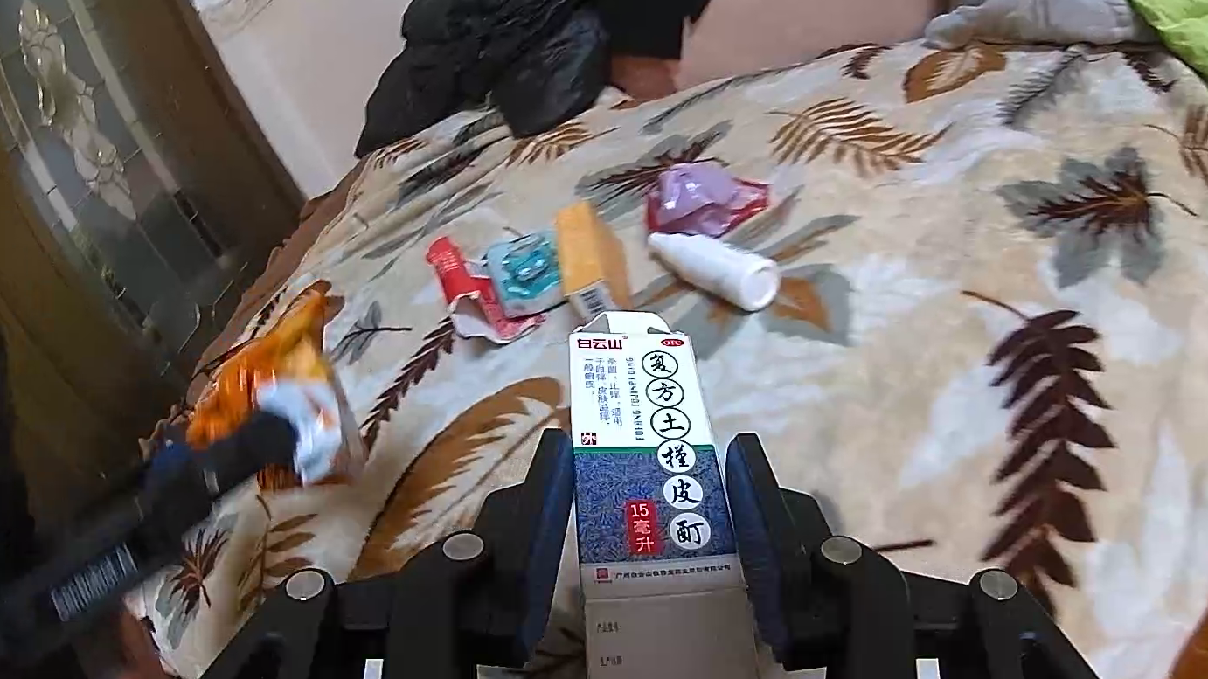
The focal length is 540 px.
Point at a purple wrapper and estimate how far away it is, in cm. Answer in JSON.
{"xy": [699, 202], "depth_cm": 33.6}
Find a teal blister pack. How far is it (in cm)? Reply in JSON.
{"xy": [524, 272], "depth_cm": 37.1}
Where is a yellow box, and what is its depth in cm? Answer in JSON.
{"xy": [590, 250], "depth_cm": 31.4}
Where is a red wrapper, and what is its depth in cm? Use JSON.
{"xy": [459, 276], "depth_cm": 32.8}
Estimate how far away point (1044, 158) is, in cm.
28.9
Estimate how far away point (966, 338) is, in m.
0.221
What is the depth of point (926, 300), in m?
0.250
